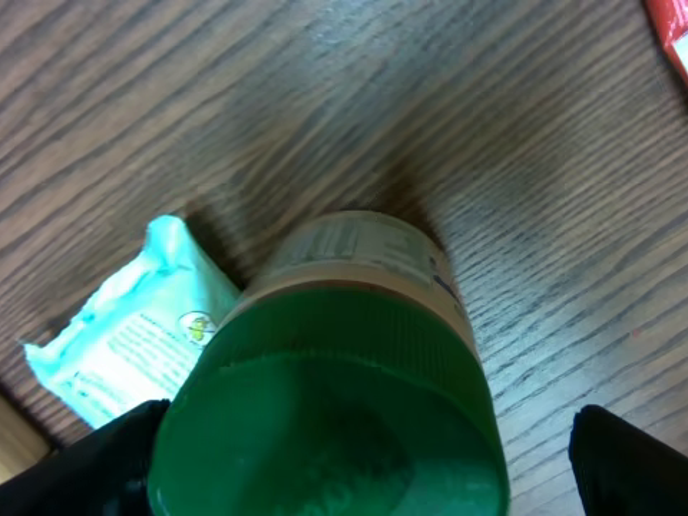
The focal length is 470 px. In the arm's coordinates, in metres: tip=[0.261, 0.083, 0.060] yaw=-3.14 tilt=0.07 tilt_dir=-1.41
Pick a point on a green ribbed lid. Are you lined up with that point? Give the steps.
Green ribbed lid: at (328, 422)
Going straight down, the gripper lands at: (376, 427)
Gap right in the picture ≈ -0.008 m
Gap up in the picture ≈ 0.015 m
Picture right, in the arm's axes = (cos(yaw), sin(yaw)) = (cos(-3.14), sin(-3.14)) = (-1.000, -0.002)
Picture up, in the arm's axes = (-sin(yaw), cos(yaw)) = (0.002, -1.000)
Move = gap right × picture right + gap up × picture up = -0.008 × (-1.000, -0.002) + 0.015 × (0.002, -1.000) = (0.008, -0.015) m
Goal = tip + move = (0.261, 0.083) + (0.008, -0.015) = (0.269, 0.068) m
Length of the move = √(0.008² + (-0.015)²) = 0.017 m
Lined up (within 0.02 m)? 0.017 < 0.02, so yes
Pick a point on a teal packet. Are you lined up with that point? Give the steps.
Teal packet: at (118, 360)
Going straight down, the gripper lands at: (376, 427)
Gap right in the picture ≈ -0.080 m
Gap up in the picture ≈ -0.015 m, ignoring height (the point only appears above the landing spot because of the viewpoint)
Picture right, in the arm's axes = (cos(yaw), sin(yaw)) = (cos(-3.14), sin(-3.14)) = (-1.000, -0.002)
Picture up, in the arm's axes = (-sin(yaw), cos(yaw)) = (0.002, -1.000)
Move = gap right × picture right + gap up × picture up = -0.080 × (-1.000, -0.002) + (-0.015) × (0.002, -1.000) = (0.080, 0.015) m
Goal = tip + move = (0.261, 0.083) + (0.080, 0.015) = (0.341, 0.098) m
Length of the move = √(0.080² + 0.015²) = 0.081 m
Lined up (within 0.02 m)? 0.081 ≥ 0.02, so no
